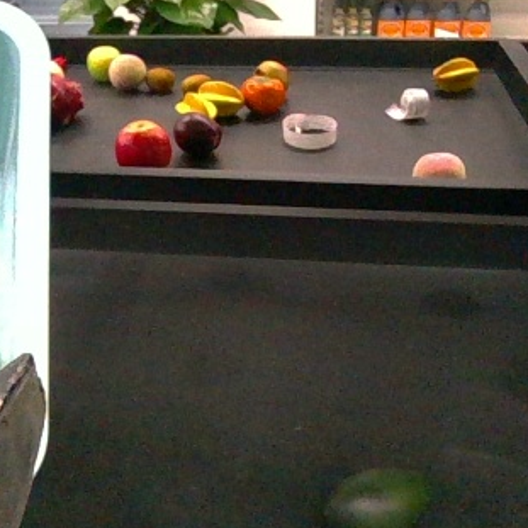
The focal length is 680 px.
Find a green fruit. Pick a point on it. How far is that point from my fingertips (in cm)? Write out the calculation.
Where the fingertips would meet: pixel (301, 371), depth ≈ 10.0 cm
Green fruit: pixel (377, 506), depth ≈ 52.9 cm
Ahead = object depth - fingertip depth = 52.9 - 10.0 = 42.9 cm
Right of the fingertips ≈ 9.4 cm
Down from the fingertips ≈ 20.3 cm
Distance = sqrt(ahead^2 + right^2 + down^2) = sqrt(42.9^2 + 9.4^2 + 20.3^2) = 48.4 cm
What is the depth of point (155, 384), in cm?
70.5
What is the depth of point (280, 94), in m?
1.303
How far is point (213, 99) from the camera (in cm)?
127.2
